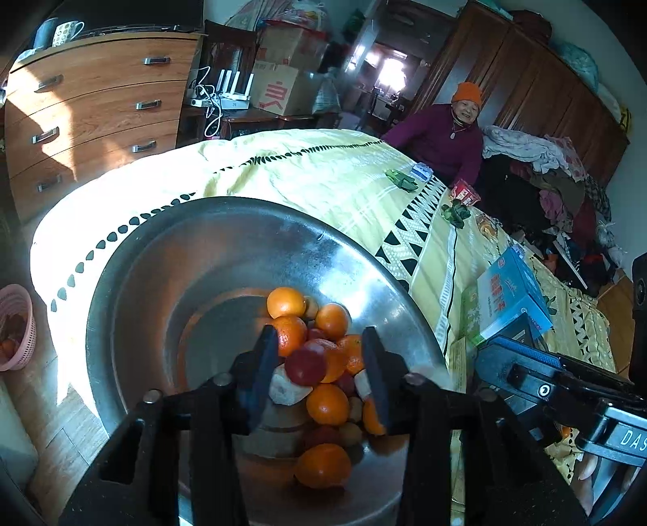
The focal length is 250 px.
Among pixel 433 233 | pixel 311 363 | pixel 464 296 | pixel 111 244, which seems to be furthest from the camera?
pixel 433 233

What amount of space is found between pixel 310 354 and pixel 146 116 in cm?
103.5

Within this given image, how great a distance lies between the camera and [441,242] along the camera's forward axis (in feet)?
1.87

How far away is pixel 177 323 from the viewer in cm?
17.0

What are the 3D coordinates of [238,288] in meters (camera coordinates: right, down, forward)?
(-0.084, 0.019, 0.239)

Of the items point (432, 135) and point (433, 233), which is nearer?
point (433, 233)

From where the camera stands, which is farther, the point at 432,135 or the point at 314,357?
the point at 432,135

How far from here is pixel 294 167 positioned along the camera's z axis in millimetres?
519

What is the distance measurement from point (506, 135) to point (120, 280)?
73.91 inches

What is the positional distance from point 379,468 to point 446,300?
0.34 m

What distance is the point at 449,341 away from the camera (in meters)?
0.34

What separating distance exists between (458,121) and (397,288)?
139.1 centimetres

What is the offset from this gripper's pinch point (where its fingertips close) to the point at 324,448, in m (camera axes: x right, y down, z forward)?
(0.001, 0.086, 0.005)

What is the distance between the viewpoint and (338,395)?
0.18 meters

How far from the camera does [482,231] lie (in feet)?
2.90

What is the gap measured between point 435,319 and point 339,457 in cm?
28.0

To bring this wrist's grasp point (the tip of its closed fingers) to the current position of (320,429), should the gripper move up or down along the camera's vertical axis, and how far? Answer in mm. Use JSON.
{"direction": "down", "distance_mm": 92}

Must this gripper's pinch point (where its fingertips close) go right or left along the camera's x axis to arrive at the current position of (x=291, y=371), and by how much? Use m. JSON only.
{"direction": "left", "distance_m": 0.023}

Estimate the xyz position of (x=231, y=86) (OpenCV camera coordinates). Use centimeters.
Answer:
(-50.0, -100.4, 102.4)

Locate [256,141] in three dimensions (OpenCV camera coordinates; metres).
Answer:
(-0.164, -0.313, 0.538)

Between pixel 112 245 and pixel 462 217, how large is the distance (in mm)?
920

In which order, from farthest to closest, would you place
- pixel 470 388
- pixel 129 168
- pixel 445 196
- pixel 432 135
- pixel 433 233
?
1. pixel 432 135
2. pixel 445 196
3. pixel 433 233
4. pixel 129 168
5. pixel 470 388

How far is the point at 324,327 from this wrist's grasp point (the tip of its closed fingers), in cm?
11.9

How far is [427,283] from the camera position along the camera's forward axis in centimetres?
41.5

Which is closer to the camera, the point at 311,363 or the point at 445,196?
the point at 311,363

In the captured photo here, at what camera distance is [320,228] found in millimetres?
267

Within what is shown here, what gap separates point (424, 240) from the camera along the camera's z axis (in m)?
0.53
